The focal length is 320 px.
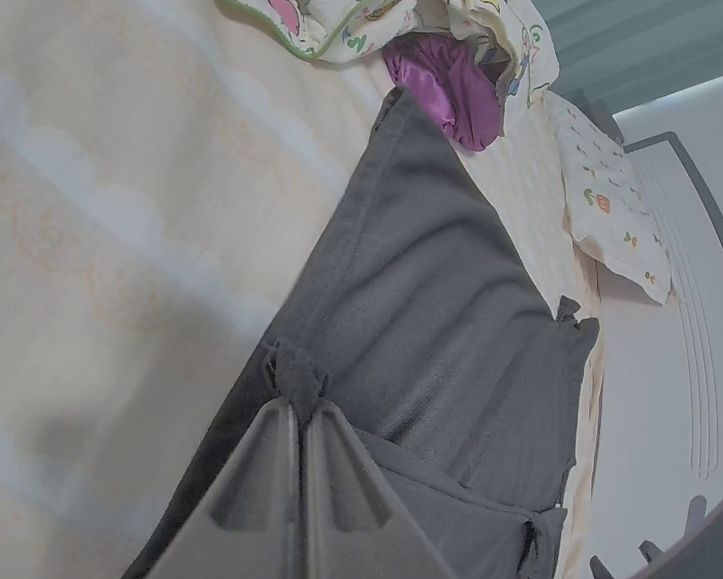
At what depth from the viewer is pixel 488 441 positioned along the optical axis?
23.3 centimetres

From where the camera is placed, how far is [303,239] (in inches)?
5.14

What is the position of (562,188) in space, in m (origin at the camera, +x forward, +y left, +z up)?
(0.684, -0.478, 0.215)

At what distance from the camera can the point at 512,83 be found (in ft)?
0.680

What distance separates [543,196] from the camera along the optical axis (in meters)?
0.521

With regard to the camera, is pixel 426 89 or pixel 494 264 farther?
pixel 494 264

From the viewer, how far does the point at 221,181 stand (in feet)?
0.342

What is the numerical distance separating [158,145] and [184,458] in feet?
0.339

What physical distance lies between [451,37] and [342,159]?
0.135 m

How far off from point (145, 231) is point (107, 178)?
0.021 m

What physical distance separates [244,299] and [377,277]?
67mm

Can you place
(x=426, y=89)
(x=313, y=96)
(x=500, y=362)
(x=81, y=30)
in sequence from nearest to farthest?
(x=81, y=30)
(x=313, y=96)
(x=426, y=89)
(x=500, y=362)

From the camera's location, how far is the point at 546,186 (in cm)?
56.3

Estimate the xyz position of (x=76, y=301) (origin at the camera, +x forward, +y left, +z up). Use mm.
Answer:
(68, 77, -6)

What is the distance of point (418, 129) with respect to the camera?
0.618 feet

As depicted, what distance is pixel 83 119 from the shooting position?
6.8 centimetres

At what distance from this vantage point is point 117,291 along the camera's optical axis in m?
0.077

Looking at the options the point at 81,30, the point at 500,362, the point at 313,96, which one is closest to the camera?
the point at 81,30

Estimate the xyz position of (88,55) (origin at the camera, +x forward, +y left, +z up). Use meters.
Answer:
(0.066, 0.090, 0.078)

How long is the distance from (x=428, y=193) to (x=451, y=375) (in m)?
0.110

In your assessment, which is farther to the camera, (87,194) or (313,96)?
(313,96)

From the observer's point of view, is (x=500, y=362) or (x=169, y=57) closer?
(x=169, y=57)
